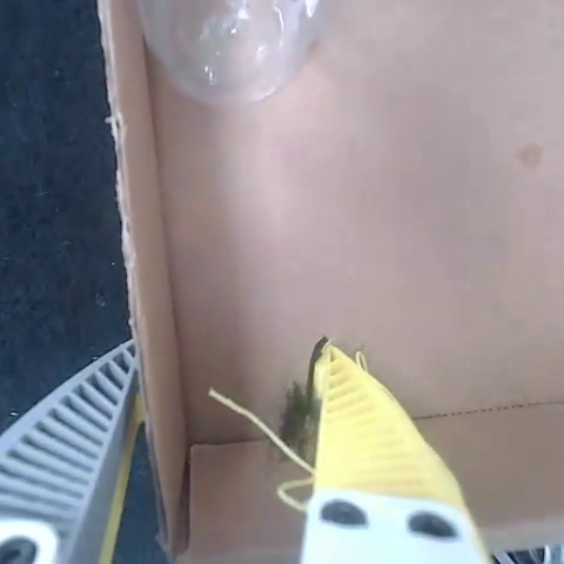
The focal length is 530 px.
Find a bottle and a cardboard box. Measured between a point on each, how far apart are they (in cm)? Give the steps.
Bottle: pixel (229, 52), depth: about 14.5 cm
Cardboard box: pixel (402, 208), depth: about 14.8 cm
Gap across the image: about 6.3 cm
Depth gap = 14.8 - 14.5 = 0.3 cm
Straight-line distance = sqrt(gap across the image^2 + depth gap^2) = sqrt(6.3^2 + 0.3^2) = 6.3 cm
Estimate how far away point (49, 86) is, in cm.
14.5
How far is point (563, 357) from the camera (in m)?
0.15
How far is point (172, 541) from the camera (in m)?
0.11
